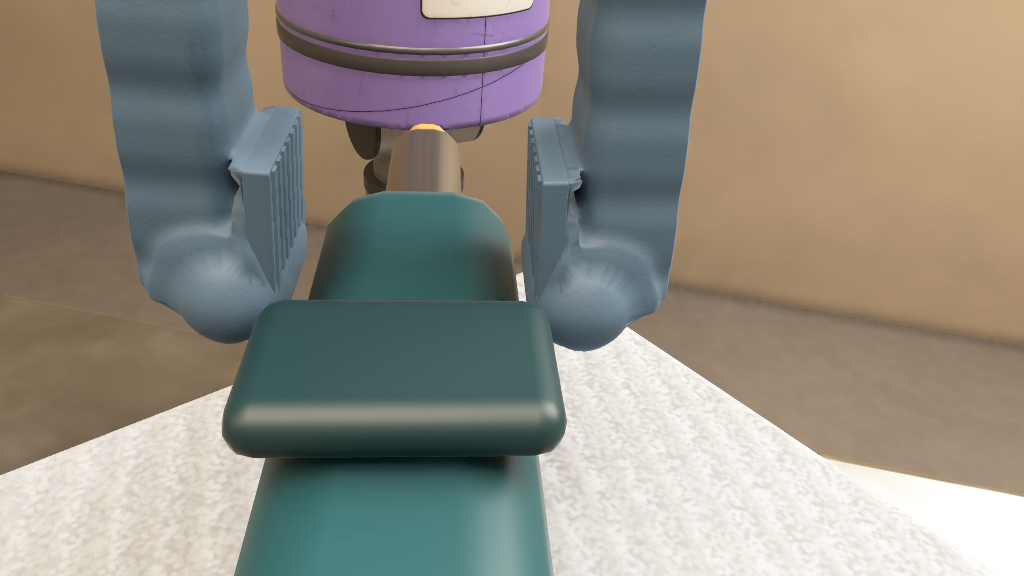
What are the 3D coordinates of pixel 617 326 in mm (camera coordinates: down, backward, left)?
(9, -187, -24)

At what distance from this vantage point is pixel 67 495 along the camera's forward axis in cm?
26.4

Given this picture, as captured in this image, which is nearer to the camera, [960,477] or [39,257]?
[960,477]

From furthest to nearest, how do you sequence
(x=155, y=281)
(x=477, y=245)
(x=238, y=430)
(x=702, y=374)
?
(x=702, y=374), (x=477, y=245), (x=155, y=281), (x=238, y=430)

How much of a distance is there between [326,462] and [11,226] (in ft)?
7.25

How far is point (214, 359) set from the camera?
1.164ft

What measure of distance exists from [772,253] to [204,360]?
169.6cm

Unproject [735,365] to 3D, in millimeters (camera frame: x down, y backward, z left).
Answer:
(164, -1732, -474)

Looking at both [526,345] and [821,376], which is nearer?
[526,345]

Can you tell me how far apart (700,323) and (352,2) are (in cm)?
129.1

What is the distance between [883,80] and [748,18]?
11.72 inches

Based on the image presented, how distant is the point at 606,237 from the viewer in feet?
0.59

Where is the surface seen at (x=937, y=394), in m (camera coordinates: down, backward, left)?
(0.221, -1.698, -0.884)

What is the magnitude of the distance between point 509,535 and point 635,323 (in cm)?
172.5

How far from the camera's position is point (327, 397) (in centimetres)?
13.9

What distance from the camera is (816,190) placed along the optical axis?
1779 mm

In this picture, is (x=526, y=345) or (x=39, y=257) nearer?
(x=526, y=345)

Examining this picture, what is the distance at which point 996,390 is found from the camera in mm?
1724

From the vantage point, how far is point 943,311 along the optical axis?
186.5 centimetres

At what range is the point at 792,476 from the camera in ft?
0.97

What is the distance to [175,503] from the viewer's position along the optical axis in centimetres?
26.5

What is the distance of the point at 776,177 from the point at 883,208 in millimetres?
238

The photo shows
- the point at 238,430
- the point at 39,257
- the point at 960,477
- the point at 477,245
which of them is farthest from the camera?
the point at 39,257
